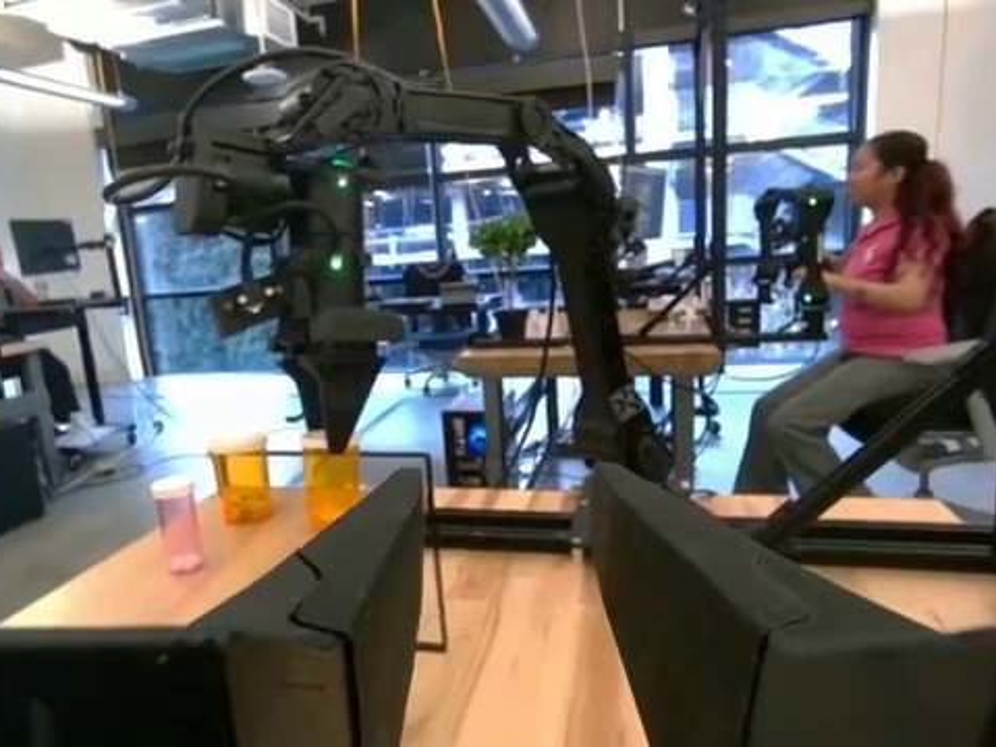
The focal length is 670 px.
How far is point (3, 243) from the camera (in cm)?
403.9
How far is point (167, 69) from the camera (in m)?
4.652
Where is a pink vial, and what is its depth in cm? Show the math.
Location: (175, 488)
Edge pixels: (171, 478), (183, 573)
Span in the image = √((183 − 171)² + (573 − 478)²) = 96 px
True span ≈ 6.6 cm
Distance from the camera = focal length × true span / span in the image = 670 × 6.6 / 96 = 46.1 cm
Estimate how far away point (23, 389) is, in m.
3.536
